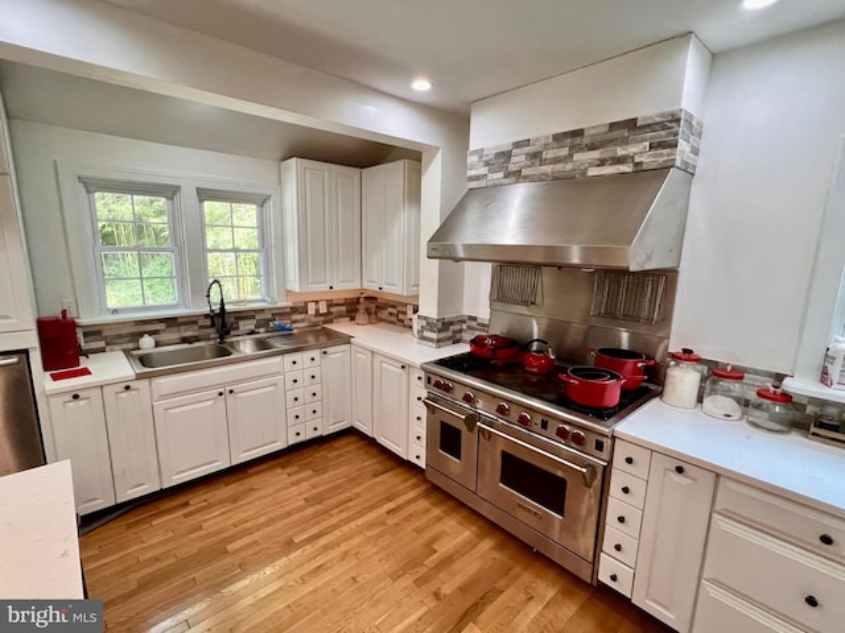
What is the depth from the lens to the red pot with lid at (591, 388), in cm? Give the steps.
Opposite edges: (559, 377), (622, 390)
True size across the view ≈ 30.6 cm
Size in pixels = √((622 − 559)² + (390 − 377)²) = 64 px
Focal length ≈ 400 px
Depth = focal length × true size / size in pixels = 400 × 30.6 / 64 = 191.2 cm
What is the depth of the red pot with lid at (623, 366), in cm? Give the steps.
Opposite edges: (594, 350), (646, 380)
True size across the view ≈ 31.7 cm
Size in pixels = √((646 − 594)² + (380 − 350)²) = 60 px
Depth = focal length × true size / size in pixels = 400 × 31.7 / 60 = 211.3 cm
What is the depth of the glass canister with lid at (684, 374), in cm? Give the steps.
Opposite edges: (688, 348), (677, 408)
True size across the view ≈ 30.1 cm
Size in pixels = √((688 − 677)² + (408 − 348)²) = 61 px
Depth = focal length × true size / size in pixels = 400 × 30.1 / 61 = 197.4 cm
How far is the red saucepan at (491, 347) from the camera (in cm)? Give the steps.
Opposite edges: (469, 345), (519, 348)
True size across the view ≈ 32.7 cm
Size in pixels = √((519 − 469)² + (348 − 345)²) = 50 px
Depth = focal length × true size / size in pixels = 400 × 32.7 / 50 = 261.6 cm
